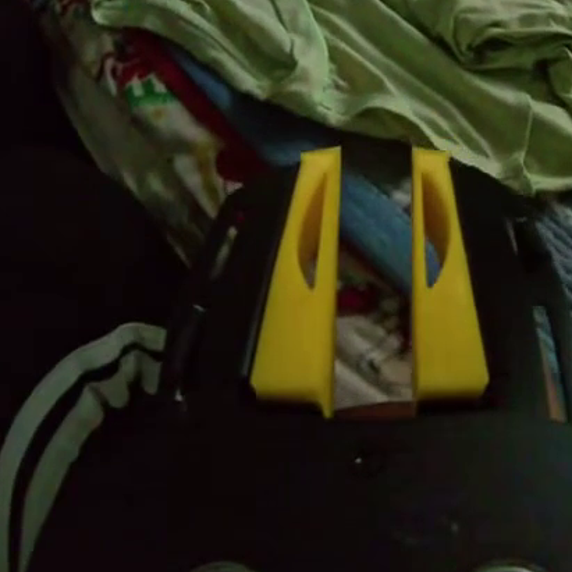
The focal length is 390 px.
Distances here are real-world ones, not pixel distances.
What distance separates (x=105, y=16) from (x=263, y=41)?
0.177 m

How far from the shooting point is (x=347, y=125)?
276 mm

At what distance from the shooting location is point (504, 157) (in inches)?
10.48

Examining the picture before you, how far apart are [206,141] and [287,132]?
0.065 m

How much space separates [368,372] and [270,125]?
0.636 feet

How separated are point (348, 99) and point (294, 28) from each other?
89 mm

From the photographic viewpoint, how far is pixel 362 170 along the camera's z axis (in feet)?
0.905

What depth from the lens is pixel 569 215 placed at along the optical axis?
26.3cm

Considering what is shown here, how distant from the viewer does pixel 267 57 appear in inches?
11.33

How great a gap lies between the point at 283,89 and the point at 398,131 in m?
0.097

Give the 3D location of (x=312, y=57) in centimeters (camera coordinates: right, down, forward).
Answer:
(1.5, -18.5, 28.6)

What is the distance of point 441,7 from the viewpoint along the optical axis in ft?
0.899

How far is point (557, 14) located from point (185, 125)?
0.376 metres

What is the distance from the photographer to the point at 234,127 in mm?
290

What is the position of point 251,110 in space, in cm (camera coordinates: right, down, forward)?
(-3.2, -13.4, 28.9)

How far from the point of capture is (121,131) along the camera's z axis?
0.323 meters

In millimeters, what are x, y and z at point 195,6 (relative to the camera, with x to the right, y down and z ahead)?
(-99, -243, 298)

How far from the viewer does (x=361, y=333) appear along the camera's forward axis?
269mm
